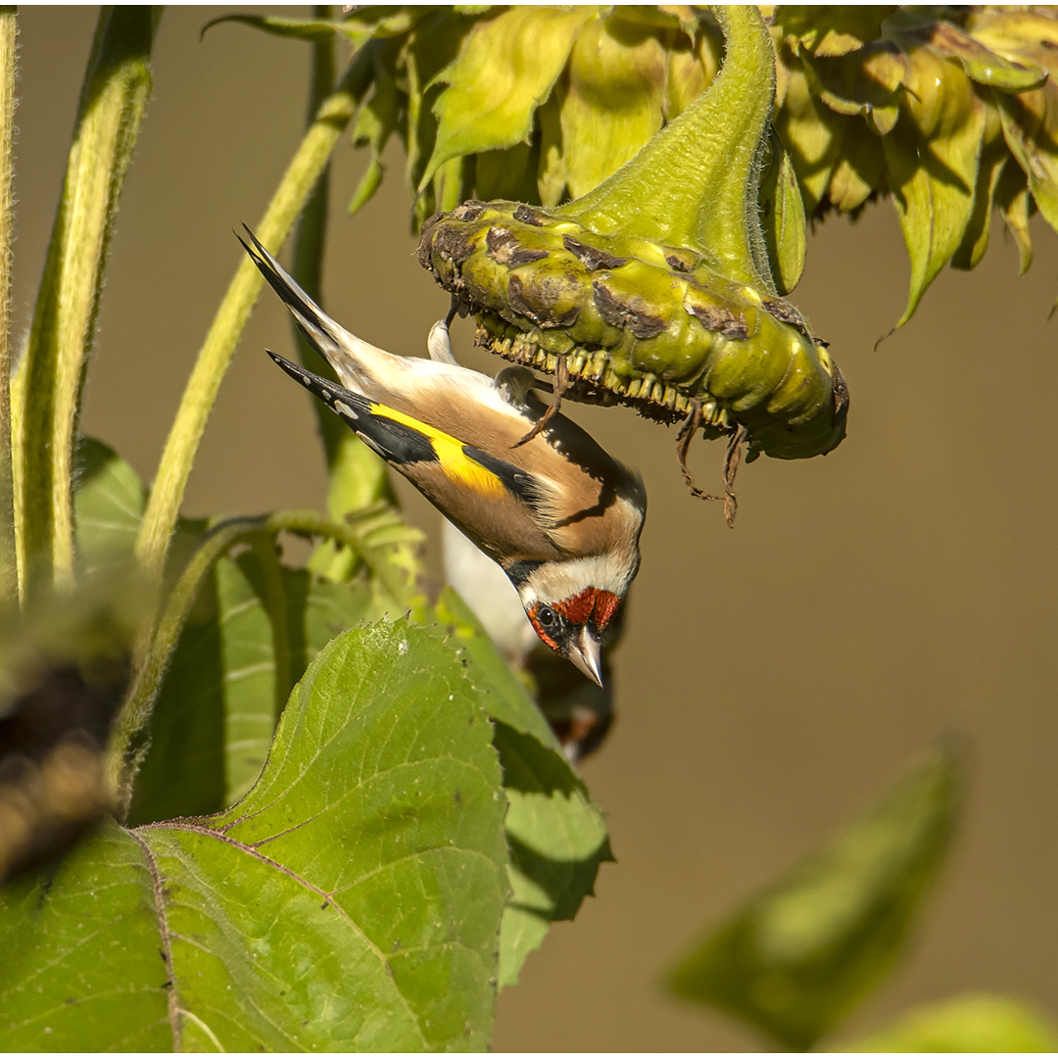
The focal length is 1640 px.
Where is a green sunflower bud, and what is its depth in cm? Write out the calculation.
Position in the image: (640, 325)
Edge pixels: (423, 233), (845, 411)
Size in the image = sqrt((845 - 423)^2 + (411 - 233)^2) = 458 px
Real size: about 9.2 cm
Distance = focal length * real size / size in the image = 1640 * 9.2 / 458 = 32.9 cm
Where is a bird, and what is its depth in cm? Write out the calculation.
Position in the image: (489, 468)
Edge pixels: (235, 233), (625, 592)
Size in the image = sqrt((625 - 235)^2 + (592 - 233)^2) = 530 px
Real size: about 12.5 cm
Distance = focal length * real size / size in the image = 1640 * 12.5 / 530 = 38.7 cm
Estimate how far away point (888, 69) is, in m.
0.394
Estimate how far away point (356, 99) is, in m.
0.405
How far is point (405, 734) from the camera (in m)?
0.357
